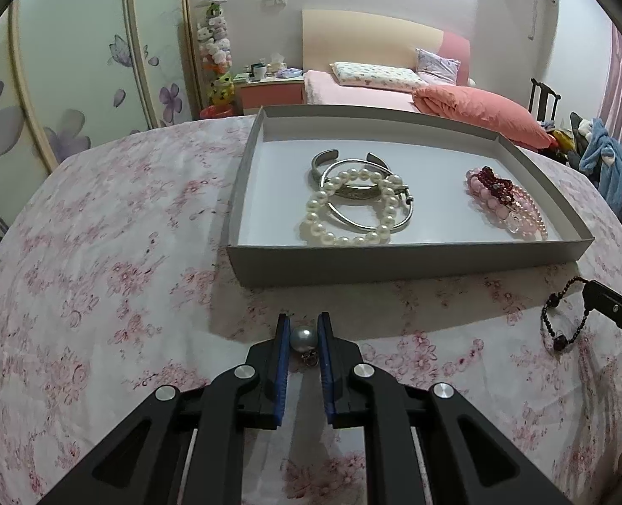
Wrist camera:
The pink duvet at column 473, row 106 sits 88.2 centimeters from the camera.
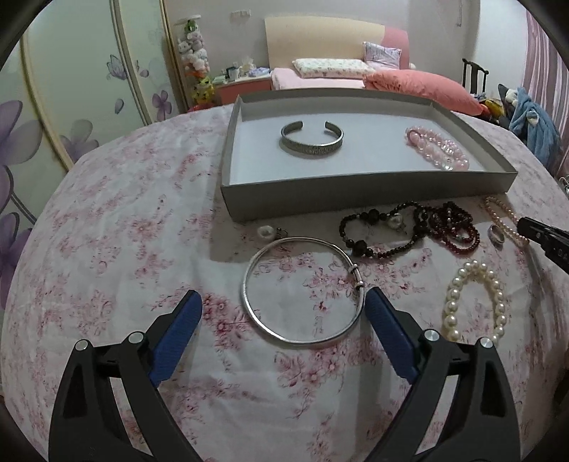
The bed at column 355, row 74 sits 137.5 centimeters from the camera.
